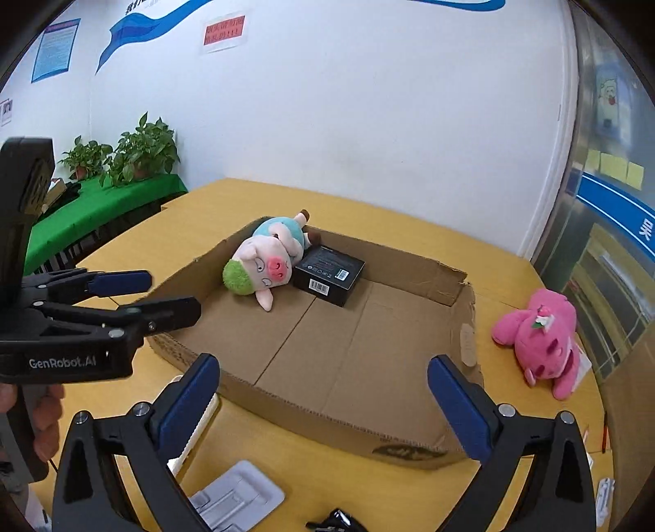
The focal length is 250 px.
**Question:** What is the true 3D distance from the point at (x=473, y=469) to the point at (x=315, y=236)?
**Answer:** 48.3 cm.

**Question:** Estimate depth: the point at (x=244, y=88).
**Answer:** 75.2 cm.

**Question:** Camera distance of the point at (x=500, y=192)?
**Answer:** 68.4 cm.

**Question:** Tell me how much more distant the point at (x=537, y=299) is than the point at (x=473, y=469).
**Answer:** 22.0 cm.

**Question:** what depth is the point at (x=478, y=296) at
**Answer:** 51.4 cm.

